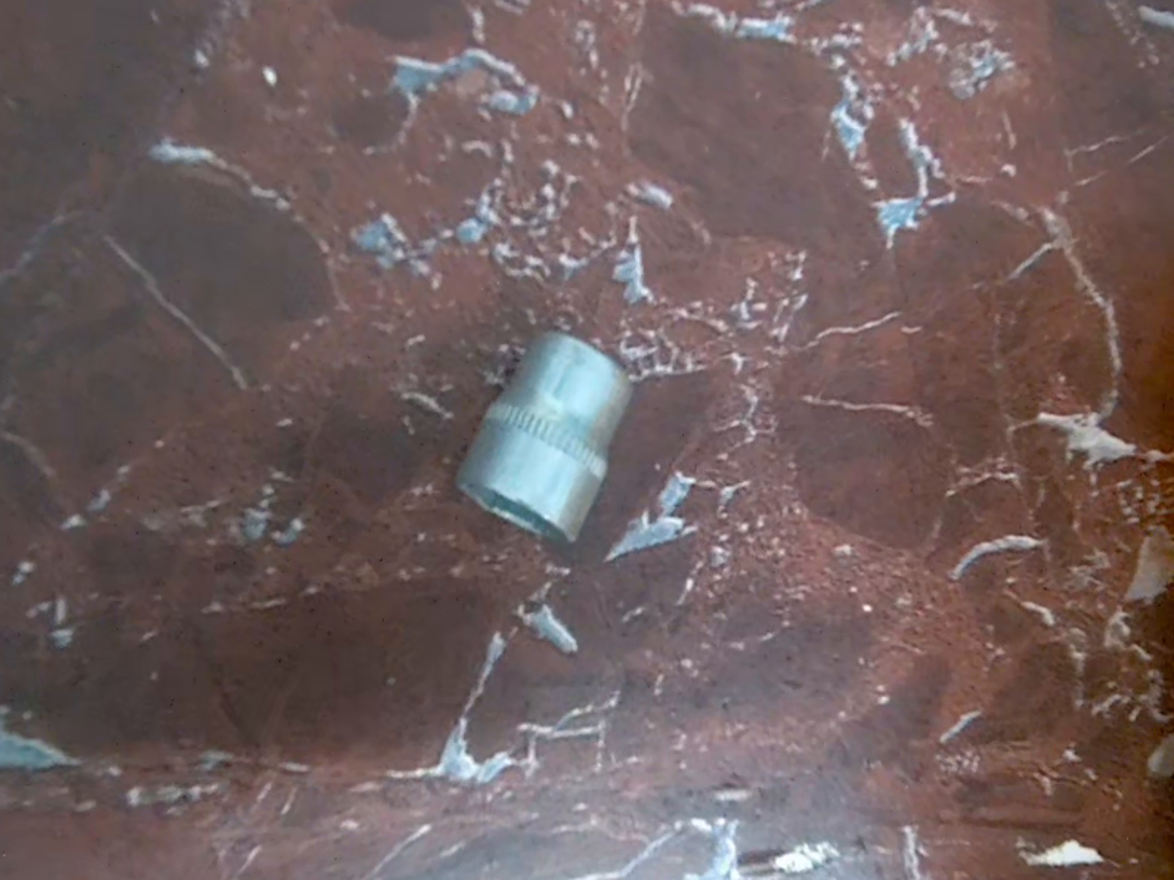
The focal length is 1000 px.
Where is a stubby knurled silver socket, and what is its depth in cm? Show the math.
Location: (545, 439)
Edges: (490, 405), (608, 461)
Apparent size = sqrt((608 - 490)**2 + (461 - 405)**2) = 131 px
True size ~ 1.7 cm
Depth = focal length * true size / apparent size = 1000 * 1.7 / 131 = 13.0 cm
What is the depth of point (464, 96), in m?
0.141
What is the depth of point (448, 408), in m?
0.143
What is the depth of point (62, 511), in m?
0.131
